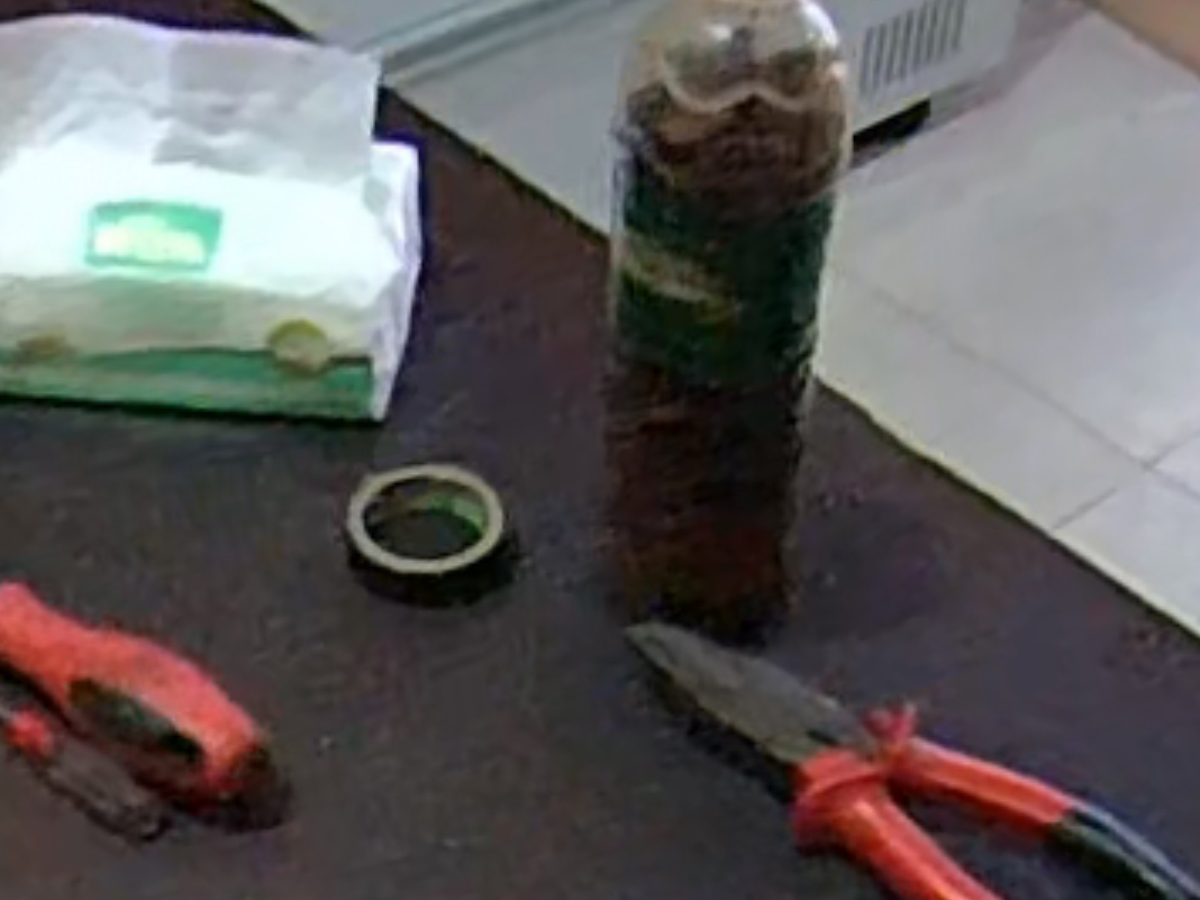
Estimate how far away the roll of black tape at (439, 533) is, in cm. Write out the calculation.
Edge pixels: (342, 536), (514, 536)
Actual size ~ 5.1 cm
Apparent size = 514 - 342 = 172 px
Focal length ~ 1980 px
Depth = focal length * actual size / apparent size = 1980 * 5.1 / 172 = 58.7 cm
